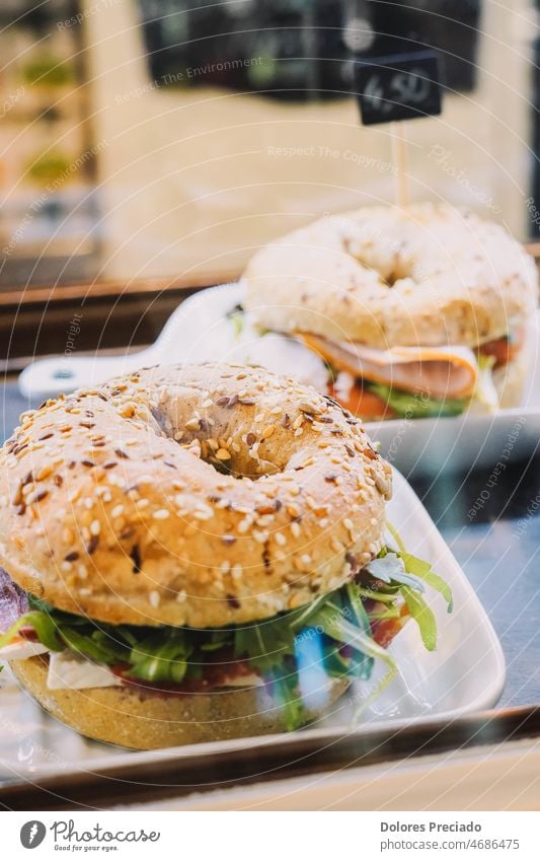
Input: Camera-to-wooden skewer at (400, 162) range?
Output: ~55.3 centimeters.
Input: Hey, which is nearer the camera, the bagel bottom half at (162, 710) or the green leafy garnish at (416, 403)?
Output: The bagel bottom half.
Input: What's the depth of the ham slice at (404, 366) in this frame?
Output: ~56.7 centimeters.
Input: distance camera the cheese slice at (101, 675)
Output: ~41.2 centimeters.
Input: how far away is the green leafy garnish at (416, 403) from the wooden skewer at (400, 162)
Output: ~9.4 centimeters.
